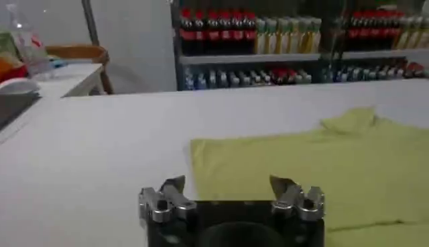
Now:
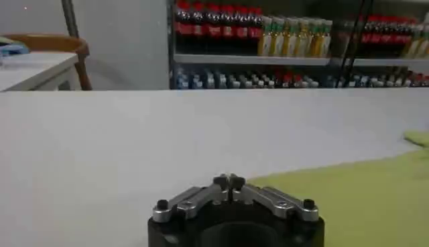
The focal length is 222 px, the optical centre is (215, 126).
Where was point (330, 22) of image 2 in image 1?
[319, 20]
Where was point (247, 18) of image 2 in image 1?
[242, 22]
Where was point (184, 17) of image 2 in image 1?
[187, 25]
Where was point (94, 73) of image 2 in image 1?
[113, 75]
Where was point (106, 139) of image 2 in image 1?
[130, 126]
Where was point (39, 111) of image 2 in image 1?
[88, 110]
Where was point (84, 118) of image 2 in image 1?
[115, 113]
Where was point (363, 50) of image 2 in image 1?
[353, 44]
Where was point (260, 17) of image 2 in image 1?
[254, 21]
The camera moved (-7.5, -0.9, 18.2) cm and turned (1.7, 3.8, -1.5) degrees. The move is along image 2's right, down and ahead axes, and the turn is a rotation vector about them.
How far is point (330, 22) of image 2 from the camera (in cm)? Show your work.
Same point in image 1: (319, 20)
Lens distortion: small
Without the rotation = (319, 20) rotated by (-1.7, -3.8, 1.5) degrees = (303, 33)
Parallax in x = 303 − 330 = -27 px
Pixels from centre = 303 − 215 = 88 px
Depth = (focal length × move right − pixels from centre × move ahead) / parallax = (222 × (-7.5) − 88 × 18.2) / (-27) = (-1665 − 1601.6) / (-27) = -3266.6 / (-27) = 121.0 cm
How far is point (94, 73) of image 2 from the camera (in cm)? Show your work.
Same point in image 1: (113, 75)
Lens distortion: small
Without the rotation = (113, 75) rotated by (-1.7, -3.8, 1.5) degrees = (97, 77)
Parallax in y = 77 − 73 = 4 px, too small to triangulate
Estimated depth ≈ 163.0 cm
